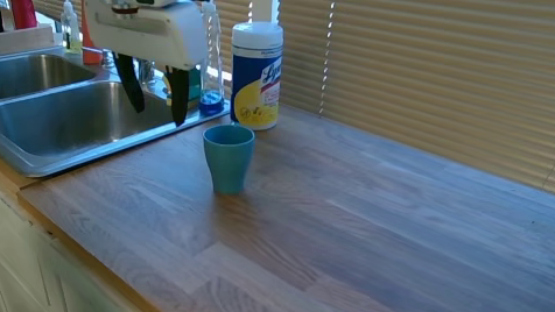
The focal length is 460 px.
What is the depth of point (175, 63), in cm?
57.6
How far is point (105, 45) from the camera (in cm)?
65.2
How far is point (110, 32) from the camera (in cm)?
62.7
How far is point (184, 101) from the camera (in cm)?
64.1
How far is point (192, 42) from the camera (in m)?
0.55
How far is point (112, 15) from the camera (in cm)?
60.9
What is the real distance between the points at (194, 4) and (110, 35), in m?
0.15
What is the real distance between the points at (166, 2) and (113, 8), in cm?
9.4
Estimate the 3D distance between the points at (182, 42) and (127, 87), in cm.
17.1
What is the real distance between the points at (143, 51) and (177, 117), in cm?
9.7
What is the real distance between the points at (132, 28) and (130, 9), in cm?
3.2
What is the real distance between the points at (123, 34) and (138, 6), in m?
0.07
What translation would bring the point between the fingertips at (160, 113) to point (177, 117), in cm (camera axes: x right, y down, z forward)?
3.0, 1.2, -4.1
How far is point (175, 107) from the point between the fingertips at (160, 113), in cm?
5.7
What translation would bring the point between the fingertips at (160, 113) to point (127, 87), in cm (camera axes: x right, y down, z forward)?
-4.8, -3.8, -0.1
